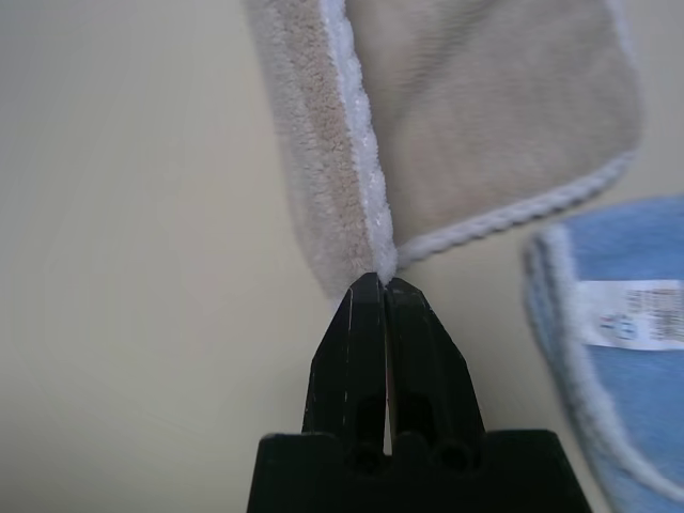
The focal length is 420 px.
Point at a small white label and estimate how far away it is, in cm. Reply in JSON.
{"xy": [625, 314], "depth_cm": 15.3}
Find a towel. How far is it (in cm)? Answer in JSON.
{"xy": [440, 123], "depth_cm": 19.1}
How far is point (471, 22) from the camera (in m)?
0.194
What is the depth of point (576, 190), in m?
0.198
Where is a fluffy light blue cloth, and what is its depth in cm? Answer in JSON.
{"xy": [623, 394], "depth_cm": 15.5}
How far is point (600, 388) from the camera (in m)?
0.156
